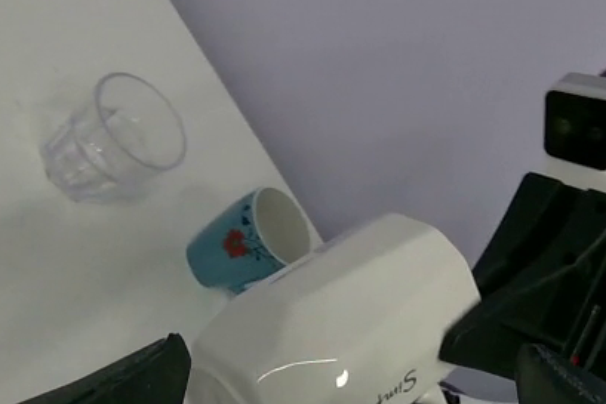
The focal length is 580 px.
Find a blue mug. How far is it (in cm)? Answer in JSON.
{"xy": [258, 236], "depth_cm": 50.7}
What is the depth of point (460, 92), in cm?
70.6
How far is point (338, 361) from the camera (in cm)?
20.6
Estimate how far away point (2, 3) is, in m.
0.483
